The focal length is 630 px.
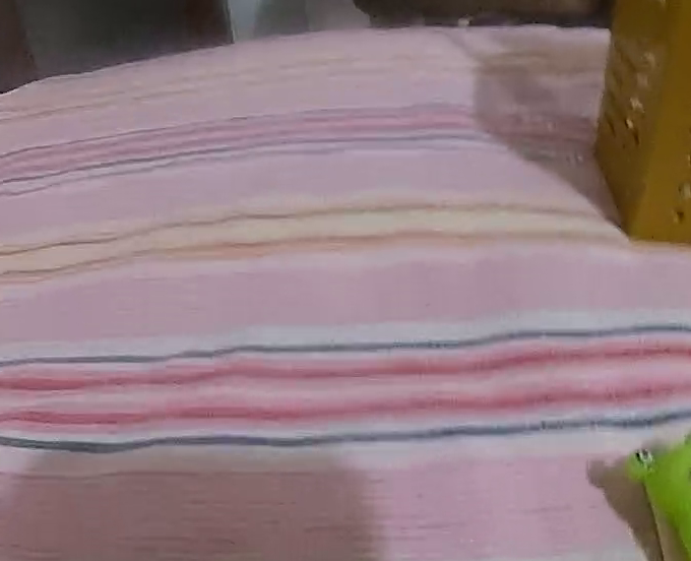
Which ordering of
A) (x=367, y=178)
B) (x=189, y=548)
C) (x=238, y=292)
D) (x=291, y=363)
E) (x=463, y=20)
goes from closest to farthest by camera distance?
(x=189, y=548) < (x=291, y=363) < (x=238, y=292) < (x=367, y=178) < (x=463, y=20)

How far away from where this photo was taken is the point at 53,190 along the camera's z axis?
0.253m

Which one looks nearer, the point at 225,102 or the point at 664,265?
the point at 664,265

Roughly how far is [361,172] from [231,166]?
0.174 feet

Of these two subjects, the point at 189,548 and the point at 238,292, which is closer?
the point at 189,548

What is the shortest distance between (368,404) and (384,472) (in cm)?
2.0

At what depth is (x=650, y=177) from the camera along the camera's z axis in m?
0.184

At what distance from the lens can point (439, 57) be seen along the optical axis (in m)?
0.323

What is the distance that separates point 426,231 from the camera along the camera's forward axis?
203 mm

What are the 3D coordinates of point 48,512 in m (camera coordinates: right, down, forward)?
(-0.075, 0.052, 0.134)

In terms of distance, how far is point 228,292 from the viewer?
18.8 cm

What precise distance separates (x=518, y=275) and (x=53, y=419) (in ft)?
0.458

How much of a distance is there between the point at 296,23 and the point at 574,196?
1.360m

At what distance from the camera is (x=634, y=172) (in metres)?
0.189

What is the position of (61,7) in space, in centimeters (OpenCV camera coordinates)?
(-73.0, -71.4, 137.4)

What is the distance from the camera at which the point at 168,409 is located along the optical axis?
0.156 meters

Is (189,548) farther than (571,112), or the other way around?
(571,112)

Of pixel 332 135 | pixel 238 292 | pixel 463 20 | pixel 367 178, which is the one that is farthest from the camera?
pixel 463 20

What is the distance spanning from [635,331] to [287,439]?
0.098m

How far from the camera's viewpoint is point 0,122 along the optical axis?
1.093 ft

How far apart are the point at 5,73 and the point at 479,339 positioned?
5.622 ft

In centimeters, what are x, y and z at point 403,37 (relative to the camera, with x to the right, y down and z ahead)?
(3.0, -14.5, 35.2)

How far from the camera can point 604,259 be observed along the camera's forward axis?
0.613 ft
